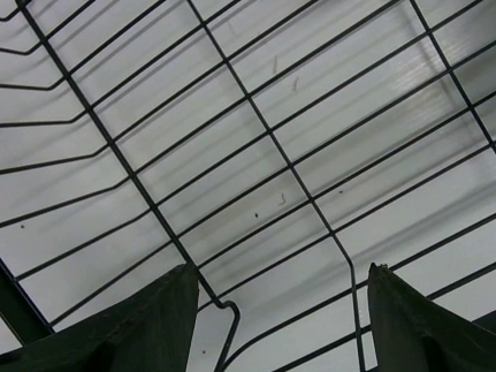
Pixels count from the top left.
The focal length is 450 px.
Q: How far do I need to slide sideways to line up with the rack seen at (39,74)? Reply in plain English.
A: Probably 18.3 cm to the left.
Q: How deep is the rack seen at (39,74) relative to the fingertips, in the gripper's pointing direction? Reply in plain English.
A: 21.1 cm ahead.
